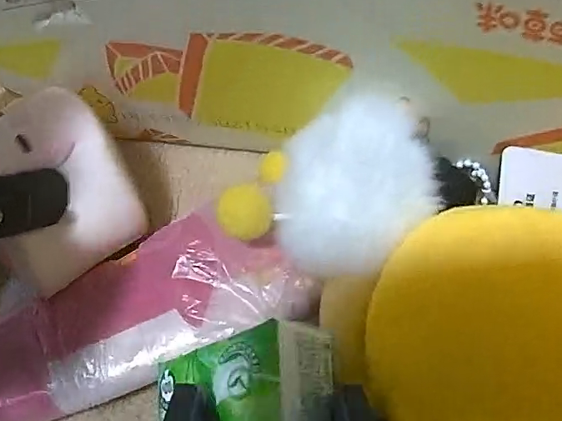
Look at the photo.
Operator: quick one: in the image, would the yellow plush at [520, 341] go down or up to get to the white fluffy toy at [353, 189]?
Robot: Up.
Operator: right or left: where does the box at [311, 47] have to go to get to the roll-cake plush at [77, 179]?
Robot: Left.
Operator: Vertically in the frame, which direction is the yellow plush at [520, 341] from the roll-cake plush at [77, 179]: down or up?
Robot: Down.
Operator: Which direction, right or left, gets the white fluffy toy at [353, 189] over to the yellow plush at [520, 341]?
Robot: Right.
